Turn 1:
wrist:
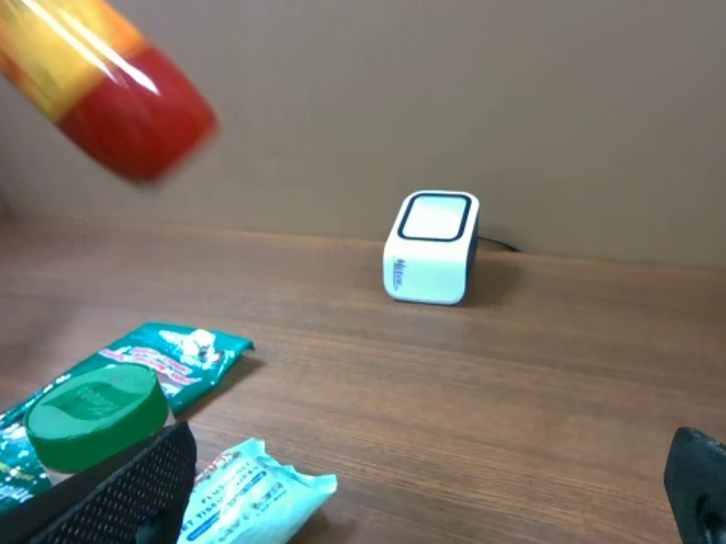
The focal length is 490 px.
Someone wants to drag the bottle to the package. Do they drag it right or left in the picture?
Right
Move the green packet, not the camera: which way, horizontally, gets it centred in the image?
Right
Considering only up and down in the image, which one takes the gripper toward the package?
Down
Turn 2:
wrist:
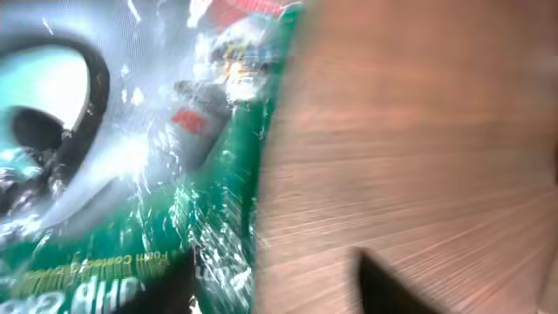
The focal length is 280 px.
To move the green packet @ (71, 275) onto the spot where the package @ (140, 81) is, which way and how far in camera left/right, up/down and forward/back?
27 millimeters right, 76 millimeters up and 1 millimeter forward
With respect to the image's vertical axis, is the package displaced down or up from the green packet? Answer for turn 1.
Down
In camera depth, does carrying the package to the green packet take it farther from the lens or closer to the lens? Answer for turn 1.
Farther
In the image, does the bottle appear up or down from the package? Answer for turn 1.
Up
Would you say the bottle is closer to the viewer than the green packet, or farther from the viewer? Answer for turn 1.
Closer
